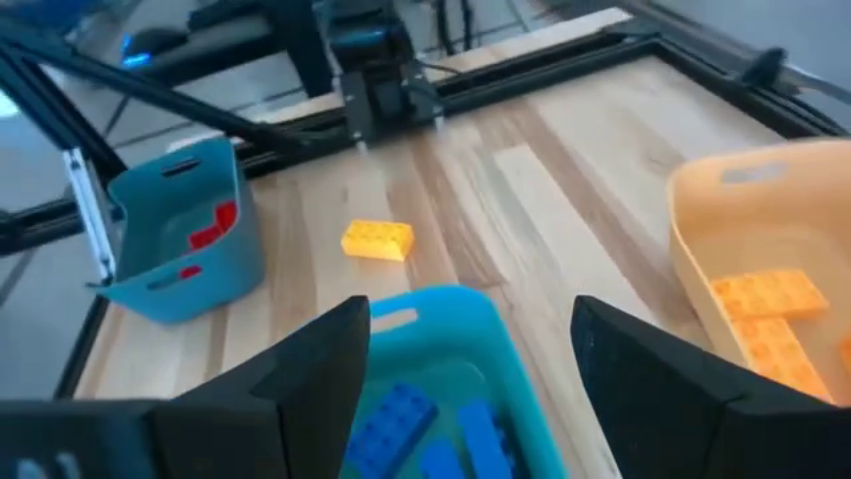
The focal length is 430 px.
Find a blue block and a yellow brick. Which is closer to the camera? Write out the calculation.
Blue block: at (382, 443), depth ≈ 27.8 cm
Yellow brick: at (379, 240), depth ≈ 41.3 cm
Compare the depths: 27.8 < 41.3
Answer: blue block
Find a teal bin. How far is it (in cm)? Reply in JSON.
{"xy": [190, 265], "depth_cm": 36.9}
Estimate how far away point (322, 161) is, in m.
0.568
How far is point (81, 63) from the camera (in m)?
0.440
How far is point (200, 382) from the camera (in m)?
0.368
